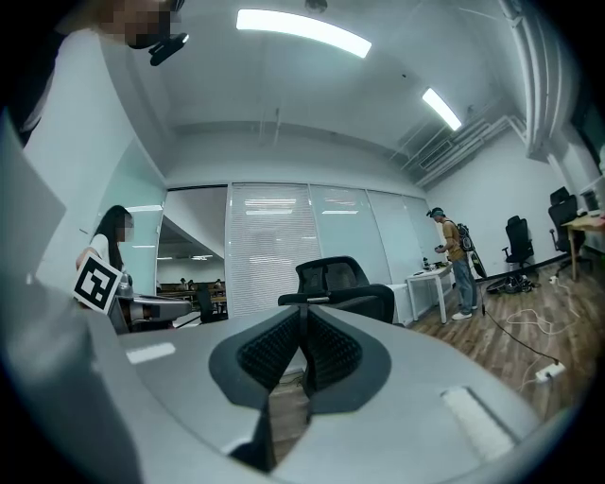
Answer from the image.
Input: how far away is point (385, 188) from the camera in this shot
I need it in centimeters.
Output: About 245.8 centimeters.
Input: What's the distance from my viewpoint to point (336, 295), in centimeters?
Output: About 48.9 centimeters.
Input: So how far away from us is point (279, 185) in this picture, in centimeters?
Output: About 187.1 centimeters.
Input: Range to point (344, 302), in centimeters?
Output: About 47.9 centimeters.
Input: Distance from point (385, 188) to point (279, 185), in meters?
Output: About 2.012 meters.
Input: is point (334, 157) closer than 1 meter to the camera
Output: No.
